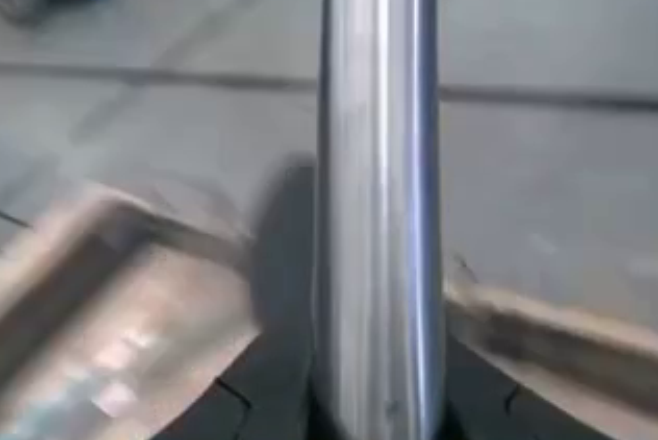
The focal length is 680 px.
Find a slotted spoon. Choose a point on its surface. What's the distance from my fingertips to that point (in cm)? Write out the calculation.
Where the fingertips would meet: at (349, 327), depth ≈ 10.9 cm
Slotted spoon: at (380, 149), depth ≈ 7.6 cm
Forward = object depth − fingertip depth = 7.6 − 10.9 = -3.3 cm
Right of the fingertips ≈ 0.0 cm
Down from the fingertips ≈ -2.6 cm
Distance = √(forward² + right² + down²) = √((-3.3)² + 0.0² + (-2.6)²) = 4.2 cm
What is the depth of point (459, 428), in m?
0.066
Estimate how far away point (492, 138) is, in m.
2.038
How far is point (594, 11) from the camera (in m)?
2.351
